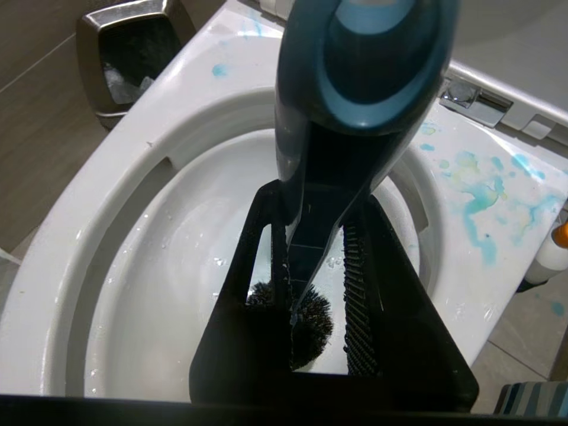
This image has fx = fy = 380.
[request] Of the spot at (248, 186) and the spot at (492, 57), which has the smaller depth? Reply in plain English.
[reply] The spot at (492, 57) sits closer.
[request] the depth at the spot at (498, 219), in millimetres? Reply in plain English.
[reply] The depth is 334 mm.
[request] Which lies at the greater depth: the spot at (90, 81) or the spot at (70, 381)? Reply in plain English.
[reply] The spot at (90, 81) is deeper.
